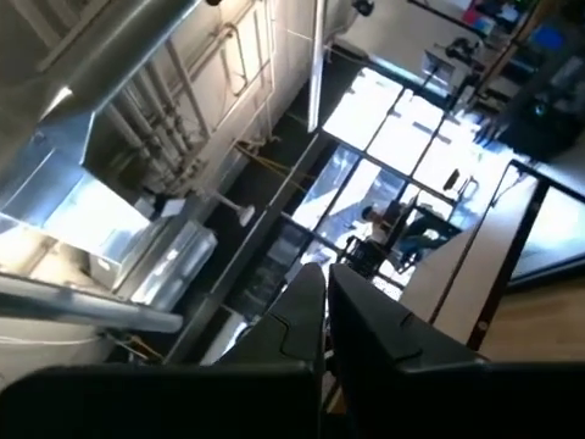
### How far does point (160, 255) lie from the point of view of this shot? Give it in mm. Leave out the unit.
3711

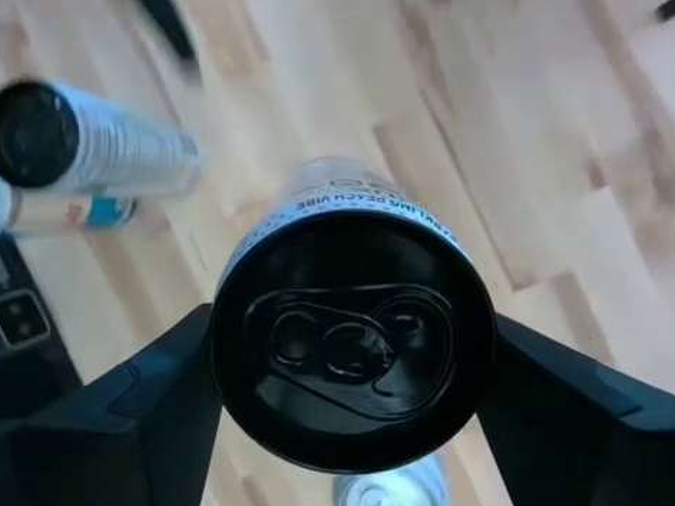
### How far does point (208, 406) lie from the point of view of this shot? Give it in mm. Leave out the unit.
87

